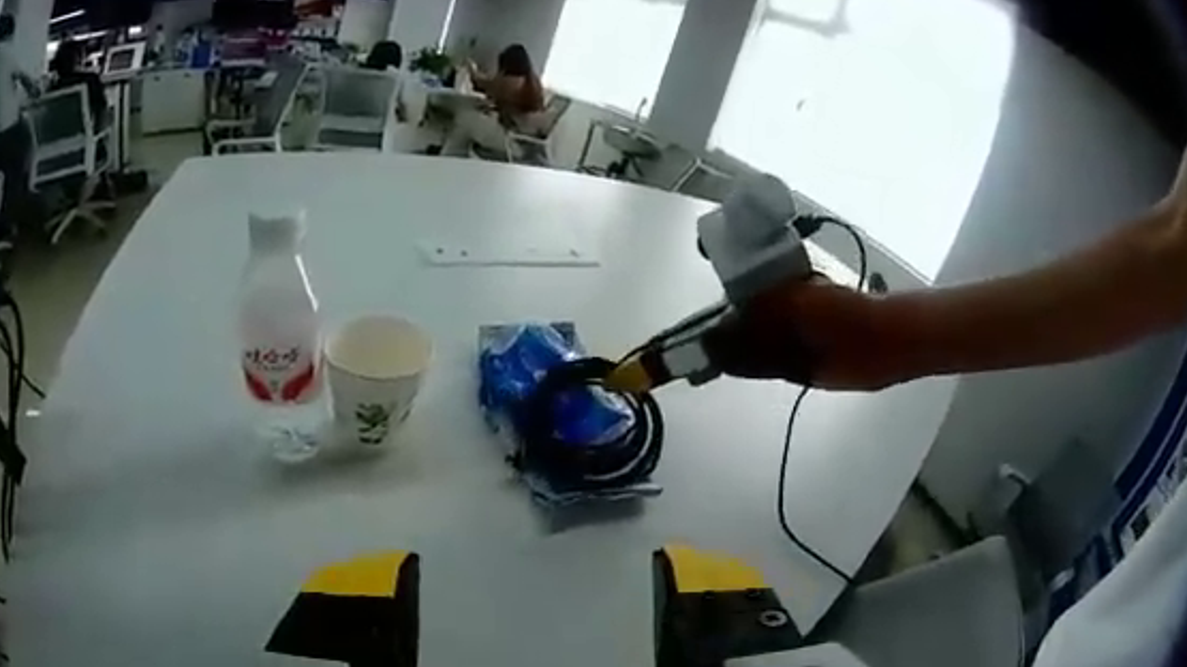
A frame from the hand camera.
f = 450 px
<question>How long does the white paper cup measure from end to end?
A. 9 centimetres B. 5 centimetres</question>
<answer>A</answer>
<question>How far back from the lens is the white paper cup?
A. 19 centimetres B. 31 centimetres</question>
<answer>B</answer>
